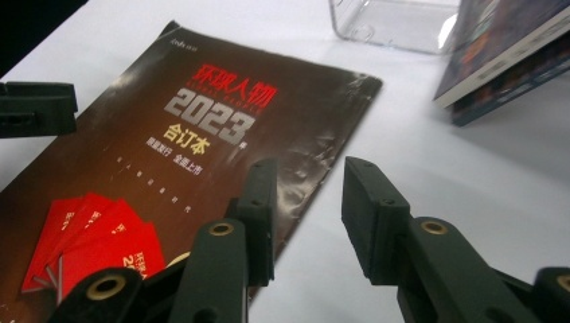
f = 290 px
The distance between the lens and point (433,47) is 7.3 in.
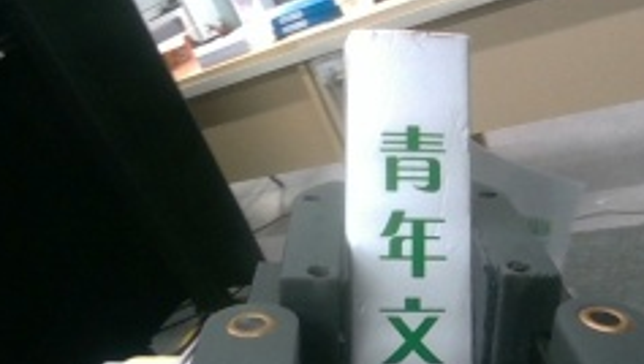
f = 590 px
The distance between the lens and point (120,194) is 65.6 in.
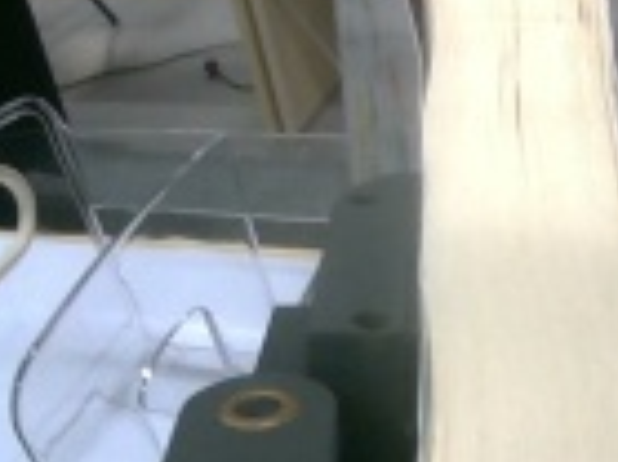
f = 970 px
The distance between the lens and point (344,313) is 3.2 in.
